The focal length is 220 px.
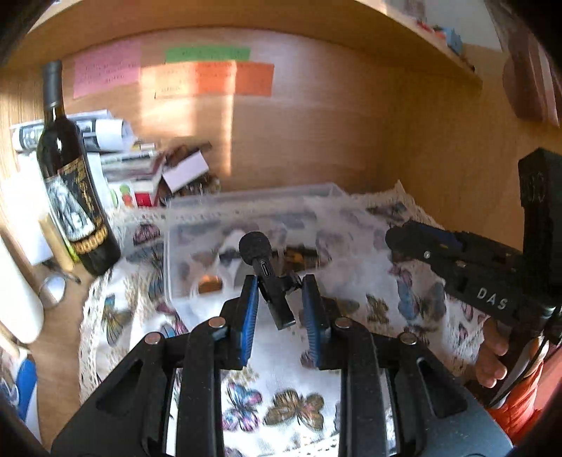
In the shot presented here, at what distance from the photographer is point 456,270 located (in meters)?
0.085

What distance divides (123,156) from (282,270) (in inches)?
10.48

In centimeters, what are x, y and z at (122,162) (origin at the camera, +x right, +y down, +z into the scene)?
(-21.3, -8.7, 22.2)

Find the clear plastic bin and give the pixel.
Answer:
[246, 218]

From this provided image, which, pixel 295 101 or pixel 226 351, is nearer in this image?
pixel 226 351

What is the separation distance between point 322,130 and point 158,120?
316 mm

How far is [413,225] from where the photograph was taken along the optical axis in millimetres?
169

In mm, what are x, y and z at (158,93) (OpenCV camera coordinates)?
(-205, -223, 266)

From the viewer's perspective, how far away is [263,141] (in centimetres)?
38.7

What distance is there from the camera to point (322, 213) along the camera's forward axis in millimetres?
396

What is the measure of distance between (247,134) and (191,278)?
0.268m

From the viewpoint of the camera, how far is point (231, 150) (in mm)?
377

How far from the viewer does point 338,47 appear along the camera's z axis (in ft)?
0.970

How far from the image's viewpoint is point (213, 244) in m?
0.297

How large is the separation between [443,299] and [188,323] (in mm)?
317

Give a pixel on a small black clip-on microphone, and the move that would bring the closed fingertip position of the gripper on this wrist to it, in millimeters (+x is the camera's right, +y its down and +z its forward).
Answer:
(267, 278), offset (-8, -6, -9)

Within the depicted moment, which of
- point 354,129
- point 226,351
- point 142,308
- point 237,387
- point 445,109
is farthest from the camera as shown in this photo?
point 354,129

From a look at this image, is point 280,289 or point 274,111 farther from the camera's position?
point 274,111

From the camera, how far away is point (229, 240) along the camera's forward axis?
0.925 ft

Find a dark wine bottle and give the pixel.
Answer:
(76, 197)
